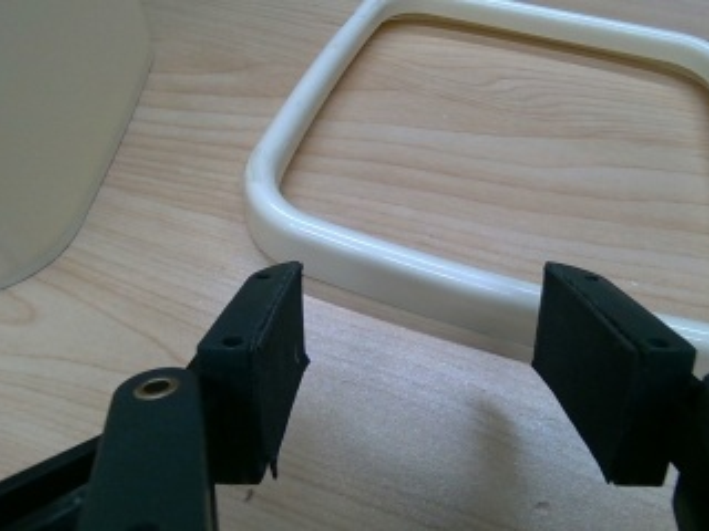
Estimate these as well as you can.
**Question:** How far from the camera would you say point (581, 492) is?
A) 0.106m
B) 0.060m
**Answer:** A) 0.106m

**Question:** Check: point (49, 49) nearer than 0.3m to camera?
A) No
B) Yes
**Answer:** B) Yes

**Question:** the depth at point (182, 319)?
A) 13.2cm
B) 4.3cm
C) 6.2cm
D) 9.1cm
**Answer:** A) 13.2cm

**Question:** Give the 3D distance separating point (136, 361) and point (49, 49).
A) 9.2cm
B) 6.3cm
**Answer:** A) 9.2cm

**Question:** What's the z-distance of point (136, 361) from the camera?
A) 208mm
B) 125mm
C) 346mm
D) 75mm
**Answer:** B) 125mm

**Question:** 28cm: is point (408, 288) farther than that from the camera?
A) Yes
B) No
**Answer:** B) No

